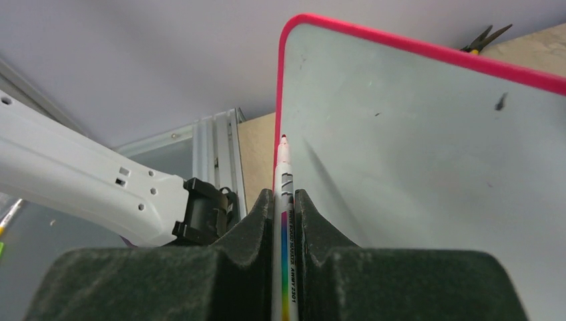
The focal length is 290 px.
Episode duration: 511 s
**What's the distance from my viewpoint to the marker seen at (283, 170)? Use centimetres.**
I'd say 15.8 cm.

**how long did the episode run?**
The episode ran for 511 s.

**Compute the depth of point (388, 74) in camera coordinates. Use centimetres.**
I'd estimate 16.0 cm.

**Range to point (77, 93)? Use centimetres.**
The camera is 49.4 cm from point (77, 93).

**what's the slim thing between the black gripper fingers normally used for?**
It looks like a marker or pen, used for writing or drawing.

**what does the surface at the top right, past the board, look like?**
It looks like a light brown wooden tabletop.

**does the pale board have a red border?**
Yes, it does.

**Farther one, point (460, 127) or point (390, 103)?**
Point (390, 103) is more distant.

